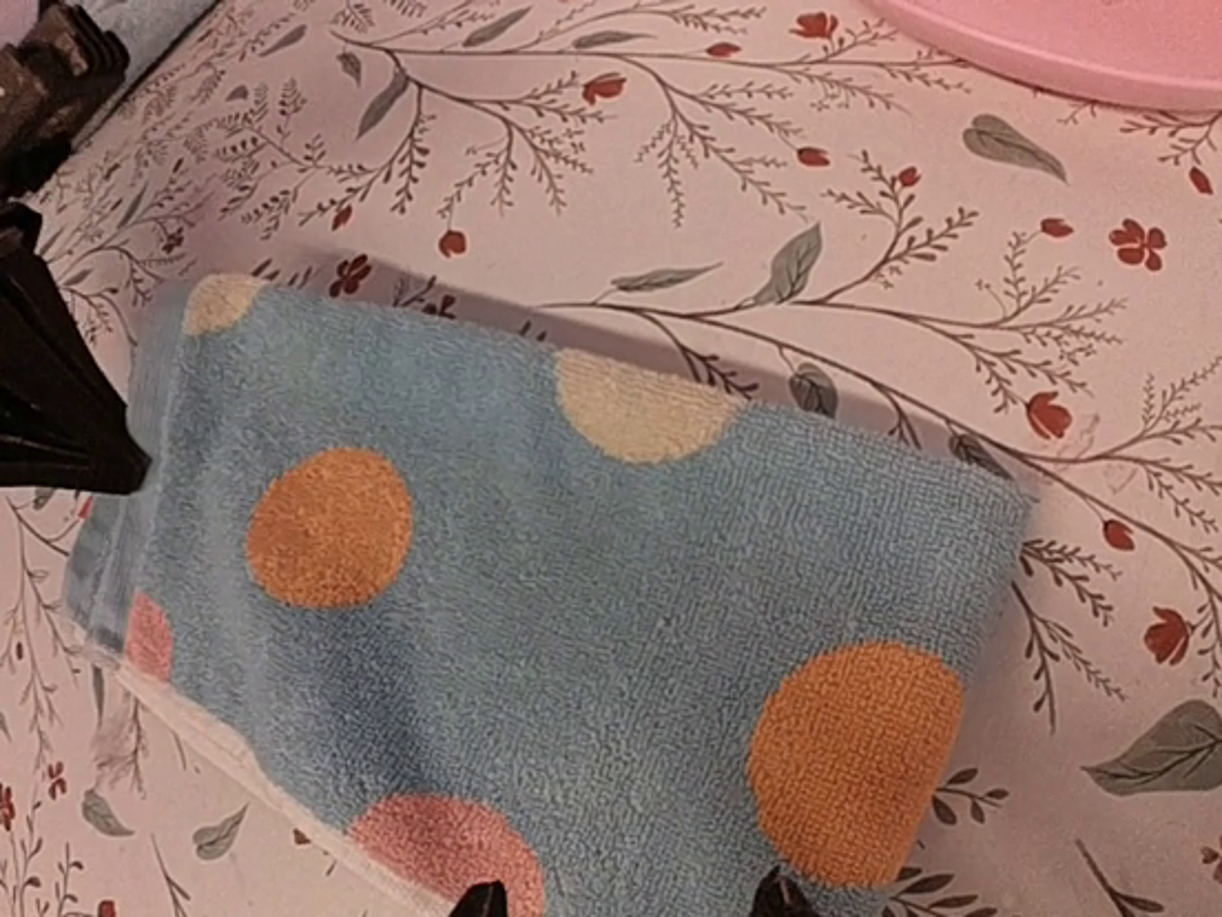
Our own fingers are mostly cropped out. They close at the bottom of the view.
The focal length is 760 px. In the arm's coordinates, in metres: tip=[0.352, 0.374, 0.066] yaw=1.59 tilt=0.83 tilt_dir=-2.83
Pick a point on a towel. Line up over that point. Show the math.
Towel: pixel (594, 632)
Spot straight below the gripper: (698, 874)
Gap right in the image ≈ -0.020 m
Gap up in the image ≈ 0.049 m
Image right, in the arm's axes = (cos(yaw), sin(yaw)) = (cos(1.59), sin(1.59)) = (-0.019, 1.000)
Image up, in the arm's axes = (-sin(yaw), cos(yaw)) = (-1.000, -0.019)
Move = gap right * image right + gap up * image up = -0.020 * (-0.019, 1.000) + 0.049 * (-1.000, -0.019) = (-0.049, -0.021) m
Goal = tip + move = (0.352, 0.374) + (-0.049, -0.021) = (0.303, 0.353) m
Distance to move = sqrt((-0.049)^2 + (-0.021)^2) = 0.053 m
Lined up to begin with (within 0.02 m)? 0.053 >= 0.02, so no
